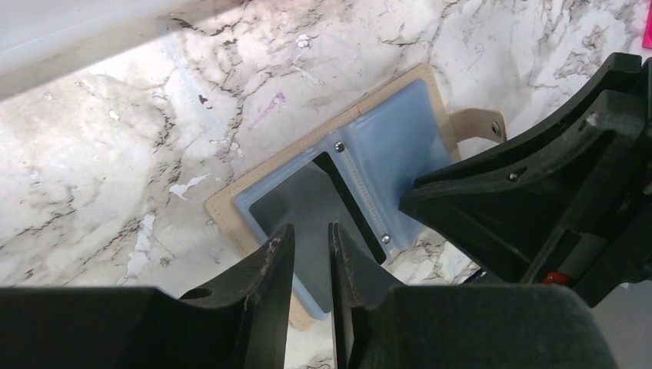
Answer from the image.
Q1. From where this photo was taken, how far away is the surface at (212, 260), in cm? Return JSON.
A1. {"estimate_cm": 18.1}

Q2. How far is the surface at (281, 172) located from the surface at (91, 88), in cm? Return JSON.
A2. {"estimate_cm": 9.4}

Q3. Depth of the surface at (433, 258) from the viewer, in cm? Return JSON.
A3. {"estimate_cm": 25.1}

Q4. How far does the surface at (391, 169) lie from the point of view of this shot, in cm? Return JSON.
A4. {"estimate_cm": 20.9}

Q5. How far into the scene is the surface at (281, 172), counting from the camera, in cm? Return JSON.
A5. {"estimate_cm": 18.3}

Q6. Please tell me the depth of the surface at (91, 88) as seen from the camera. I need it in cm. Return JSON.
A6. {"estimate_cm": 14.3}

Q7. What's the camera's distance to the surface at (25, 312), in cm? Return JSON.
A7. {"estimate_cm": 3.2}

